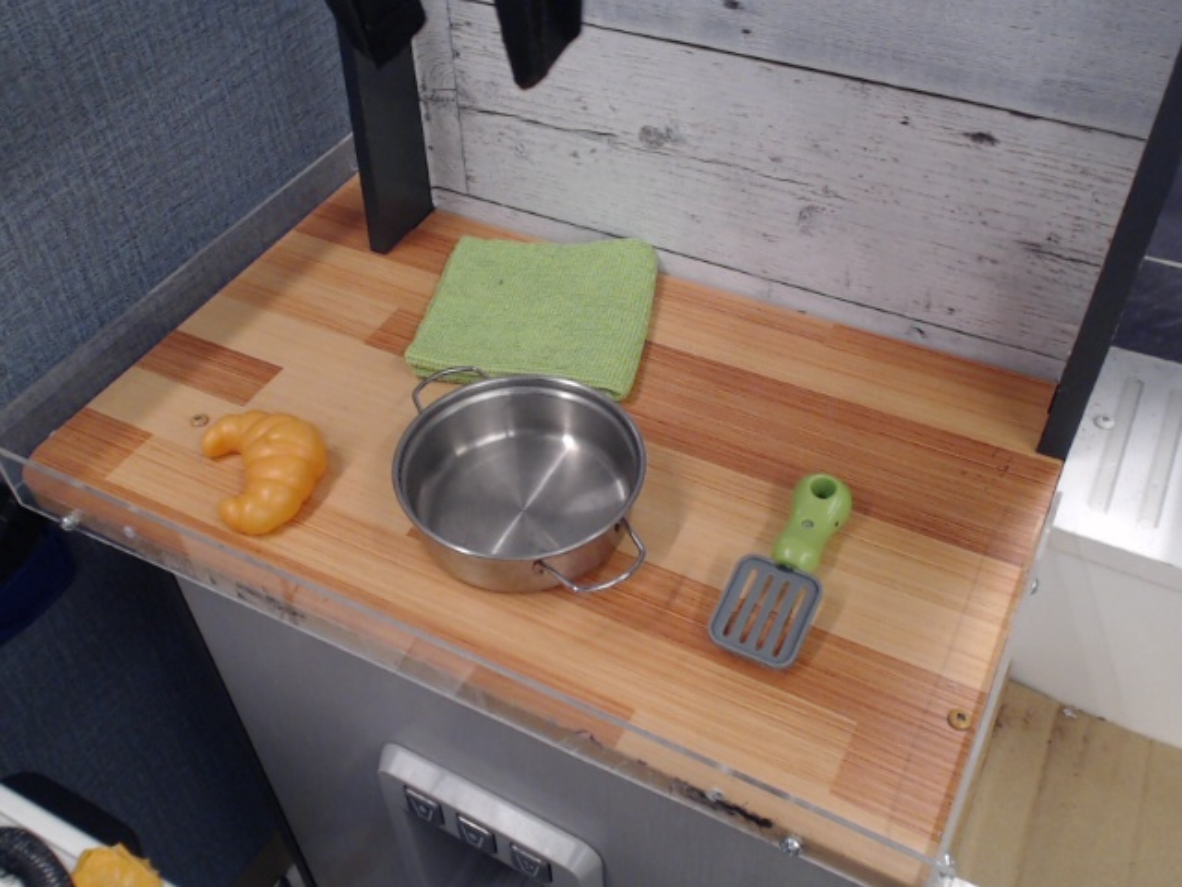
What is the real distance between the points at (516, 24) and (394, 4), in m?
0.063
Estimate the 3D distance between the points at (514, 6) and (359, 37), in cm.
6.7
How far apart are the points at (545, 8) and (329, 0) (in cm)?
6.9
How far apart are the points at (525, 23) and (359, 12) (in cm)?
6.3
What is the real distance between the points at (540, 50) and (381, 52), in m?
0.064
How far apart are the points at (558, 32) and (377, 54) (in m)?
0.061
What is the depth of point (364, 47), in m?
0.346
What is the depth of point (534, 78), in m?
0.320
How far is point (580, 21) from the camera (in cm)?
32.4
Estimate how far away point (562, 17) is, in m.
0.323
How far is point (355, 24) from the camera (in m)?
0.339
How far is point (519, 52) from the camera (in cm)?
31.3
